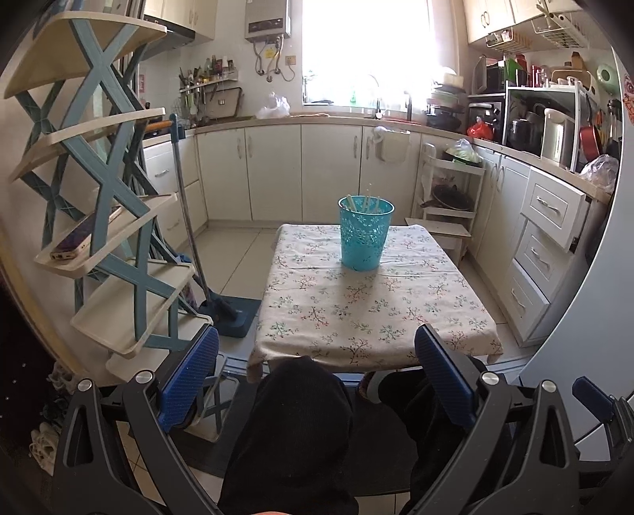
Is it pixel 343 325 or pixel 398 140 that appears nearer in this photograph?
pixel 343 325

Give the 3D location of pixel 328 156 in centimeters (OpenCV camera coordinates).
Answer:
(8.1, -62.9, 143.4)

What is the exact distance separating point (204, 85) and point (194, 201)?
105.7 cm

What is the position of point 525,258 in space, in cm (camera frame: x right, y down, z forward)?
(95.7, 0.3, 80.7)

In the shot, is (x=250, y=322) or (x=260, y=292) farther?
(x=260, y=292)

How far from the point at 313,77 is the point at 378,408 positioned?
221.0 centimetres

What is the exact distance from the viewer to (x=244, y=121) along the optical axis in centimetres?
134.9

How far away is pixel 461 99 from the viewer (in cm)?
136.7

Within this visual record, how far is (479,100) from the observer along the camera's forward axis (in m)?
1.232

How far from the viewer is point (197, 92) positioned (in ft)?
5.072

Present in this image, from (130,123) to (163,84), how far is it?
2051mm

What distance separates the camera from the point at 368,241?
1.834 feet

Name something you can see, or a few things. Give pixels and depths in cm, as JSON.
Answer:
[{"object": "bench", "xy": [368, 309], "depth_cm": 49.1}, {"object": "turquoise basket", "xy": [366, 234], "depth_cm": 54.8}]

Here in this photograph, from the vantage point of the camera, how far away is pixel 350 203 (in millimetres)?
609

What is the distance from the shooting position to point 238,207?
1698mm

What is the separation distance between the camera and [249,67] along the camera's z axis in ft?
5.057

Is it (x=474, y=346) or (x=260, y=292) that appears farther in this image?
(x=260, y=292)

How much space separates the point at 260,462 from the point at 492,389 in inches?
9.04
